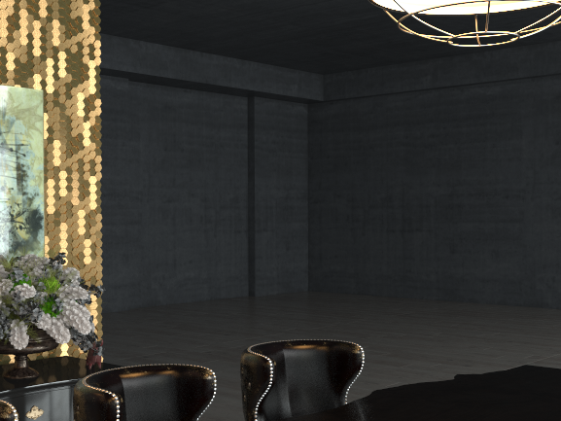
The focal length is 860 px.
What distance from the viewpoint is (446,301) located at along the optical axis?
15.6 meters

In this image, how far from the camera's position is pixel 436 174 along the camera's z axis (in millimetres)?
15884

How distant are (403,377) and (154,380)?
19.7ft

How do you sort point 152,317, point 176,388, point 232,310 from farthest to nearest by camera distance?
point 232,310, point 152,317, point 176,388

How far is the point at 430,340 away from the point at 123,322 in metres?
4.45

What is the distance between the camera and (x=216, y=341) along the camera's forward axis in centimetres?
1060

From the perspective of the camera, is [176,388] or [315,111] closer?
[176,388]

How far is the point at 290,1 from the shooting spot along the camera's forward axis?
445 inches

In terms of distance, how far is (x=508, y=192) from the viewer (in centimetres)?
1502

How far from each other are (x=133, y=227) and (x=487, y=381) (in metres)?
11.4

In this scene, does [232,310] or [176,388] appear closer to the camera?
[176,388]

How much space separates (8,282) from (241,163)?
12410mm

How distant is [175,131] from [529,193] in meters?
6.09

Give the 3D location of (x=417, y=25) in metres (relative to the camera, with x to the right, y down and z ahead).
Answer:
(2.00, -2.71, 12.94)

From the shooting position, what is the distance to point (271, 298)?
53.2 ft

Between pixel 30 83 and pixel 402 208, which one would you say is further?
pixel 402 208

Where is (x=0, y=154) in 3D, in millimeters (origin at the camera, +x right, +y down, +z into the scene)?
(-1571, -318, 4740)

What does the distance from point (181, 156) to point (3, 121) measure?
1047 centimetres

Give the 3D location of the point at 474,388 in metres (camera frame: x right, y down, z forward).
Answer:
(0.72, 0.66, 3.25)

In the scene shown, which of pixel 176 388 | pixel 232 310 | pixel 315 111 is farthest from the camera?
pixel 315 111

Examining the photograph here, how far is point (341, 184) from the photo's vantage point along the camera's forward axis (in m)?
17.2

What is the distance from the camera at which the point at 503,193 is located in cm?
1507

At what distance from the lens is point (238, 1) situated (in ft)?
36.8
